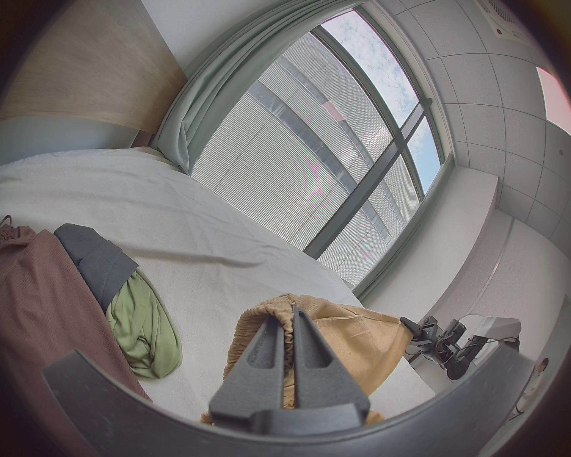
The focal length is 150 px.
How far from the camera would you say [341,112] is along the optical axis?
3.500 ft

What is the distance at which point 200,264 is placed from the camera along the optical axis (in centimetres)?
35.6

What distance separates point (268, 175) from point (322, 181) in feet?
1.584

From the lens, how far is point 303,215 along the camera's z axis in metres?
1.372

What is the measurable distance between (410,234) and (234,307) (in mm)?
2212

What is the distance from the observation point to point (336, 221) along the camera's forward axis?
1.454m

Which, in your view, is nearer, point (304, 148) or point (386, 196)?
point (304, 148)

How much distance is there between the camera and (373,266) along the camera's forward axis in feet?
6.057

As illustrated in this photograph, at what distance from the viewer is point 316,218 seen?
144.1 centimetres

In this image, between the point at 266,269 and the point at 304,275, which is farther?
the point at 304,275

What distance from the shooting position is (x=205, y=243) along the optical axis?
44.0 cm

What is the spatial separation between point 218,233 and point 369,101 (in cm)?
172.6

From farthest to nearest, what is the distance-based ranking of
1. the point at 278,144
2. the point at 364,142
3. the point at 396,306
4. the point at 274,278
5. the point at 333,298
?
the point at 396,306 → the point at 364,142 → the point at 278,144 → the point at 333,298 → the point at 274,278

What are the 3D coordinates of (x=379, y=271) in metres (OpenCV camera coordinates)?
(1.221, 0.548, 1.742)

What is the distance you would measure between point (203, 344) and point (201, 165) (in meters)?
1.036

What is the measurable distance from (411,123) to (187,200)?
7.500 feet

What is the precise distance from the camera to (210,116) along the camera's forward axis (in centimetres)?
73.0

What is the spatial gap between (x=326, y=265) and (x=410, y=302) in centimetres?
116.7

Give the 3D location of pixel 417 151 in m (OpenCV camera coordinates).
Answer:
(1.649, -0.958, 1.410)

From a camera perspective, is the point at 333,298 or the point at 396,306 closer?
the point at 333,298

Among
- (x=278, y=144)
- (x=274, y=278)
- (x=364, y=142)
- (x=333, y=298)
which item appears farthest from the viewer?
(x=364, y=142)

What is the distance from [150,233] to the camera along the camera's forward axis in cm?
29.5

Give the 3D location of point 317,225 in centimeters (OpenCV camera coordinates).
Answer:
(32.2, -3.3, 147.9)
